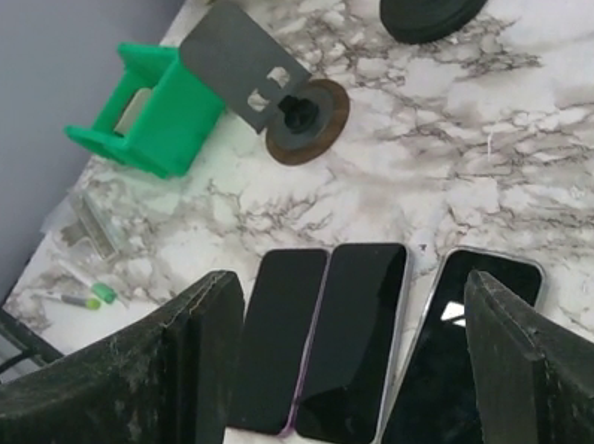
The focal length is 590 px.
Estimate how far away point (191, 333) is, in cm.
10.7
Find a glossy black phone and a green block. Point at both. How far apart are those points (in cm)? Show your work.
Glossy black phone: pixel (284, 301), depth ≈ 46.7 cm
Green block: pixel (161, 145), depth ≈ 59.1 cm
Difference in the image plane ≈ 19.9 cm
Depth difference = 59.1 − 46.7 = 12.4 cm
Distance = √(difference in the image plane² + depth difference²) = √(19.9² + 12.4²) = 23.4 cm
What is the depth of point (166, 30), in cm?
85.1
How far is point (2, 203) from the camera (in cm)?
72.9
